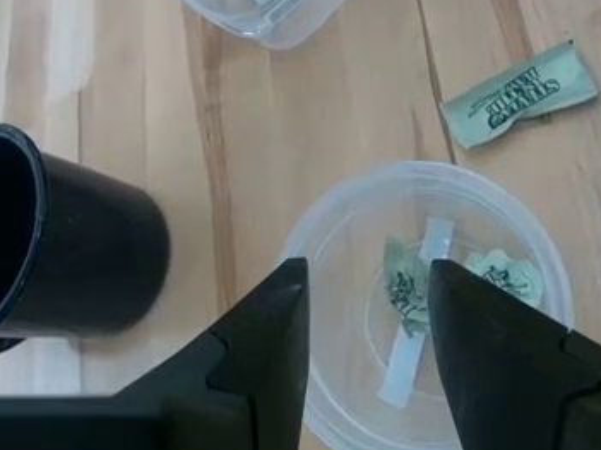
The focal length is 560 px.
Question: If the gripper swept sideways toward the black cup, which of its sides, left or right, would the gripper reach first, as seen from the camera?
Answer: Right

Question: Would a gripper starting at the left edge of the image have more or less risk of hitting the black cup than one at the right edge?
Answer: More

